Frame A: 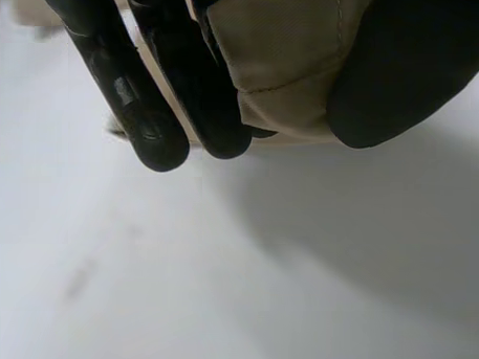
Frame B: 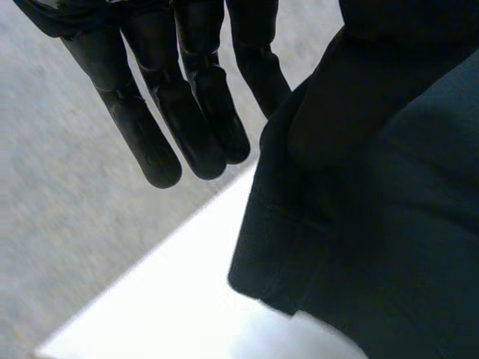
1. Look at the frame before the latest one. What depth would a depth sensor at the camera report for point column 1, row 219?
34.1 centimeters
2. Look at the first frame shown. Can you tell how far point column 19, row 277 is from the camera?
29.0 centimeters
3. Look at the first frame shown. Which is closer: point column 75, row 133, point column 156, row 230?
point column 156, row 230
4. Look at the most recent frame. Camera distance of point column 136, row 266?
62.4 centimeters
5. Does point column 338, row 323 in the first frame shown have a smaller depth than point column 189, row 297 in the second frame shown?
yes
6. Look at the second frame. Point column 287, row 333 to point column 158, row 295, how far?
26.1 centimeters
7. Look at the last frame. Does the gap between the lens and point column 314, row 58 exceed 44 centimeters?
yes
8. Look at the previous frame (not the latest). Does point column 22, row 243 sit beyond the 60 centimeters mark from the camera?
no
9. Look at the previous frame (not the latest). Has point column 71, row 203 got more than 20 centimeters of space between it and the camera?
yes
